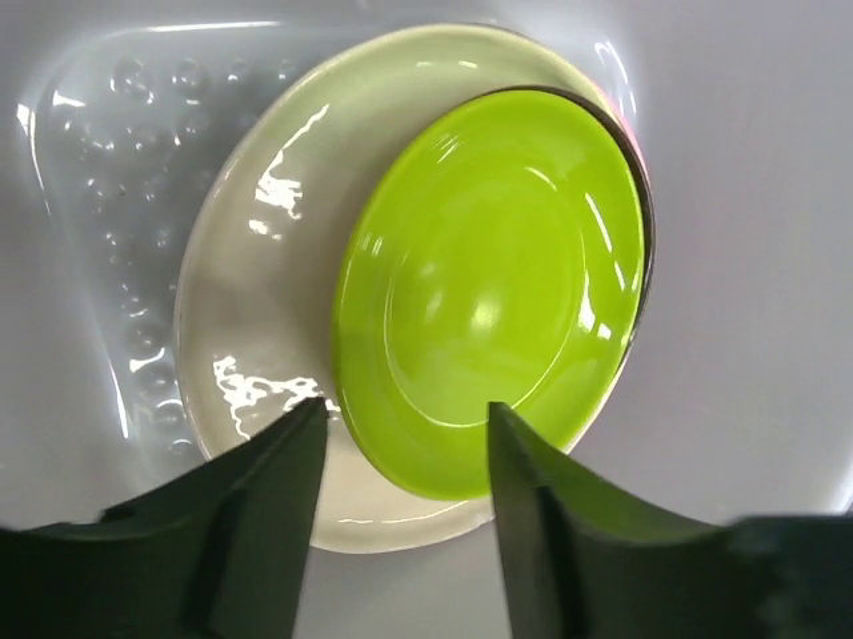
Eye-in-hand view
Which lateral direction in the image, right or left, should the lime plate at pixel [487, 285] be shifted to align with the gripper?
Left.
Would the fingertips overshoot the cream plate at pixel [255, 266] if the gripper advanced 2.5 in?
Yes.
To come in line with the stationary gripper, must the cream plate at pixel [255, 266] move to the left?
No.
